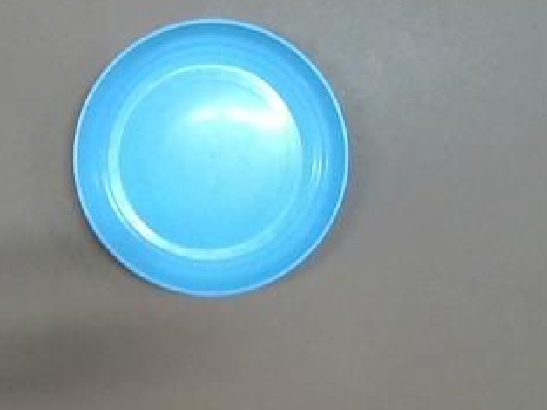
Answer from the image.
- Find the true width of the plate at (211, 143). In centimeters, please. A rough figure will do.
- 20 cm
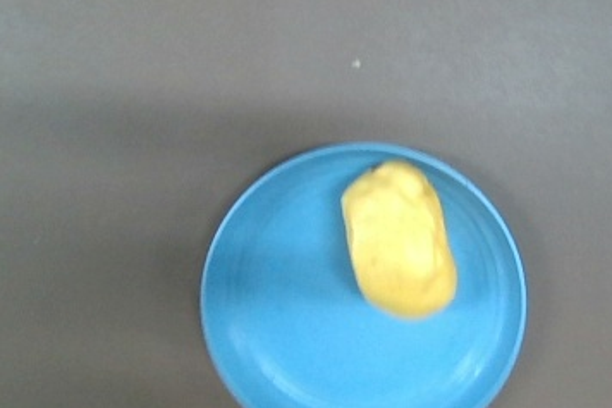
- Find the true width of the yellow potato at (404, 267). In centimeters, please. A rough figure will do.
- 6 cm
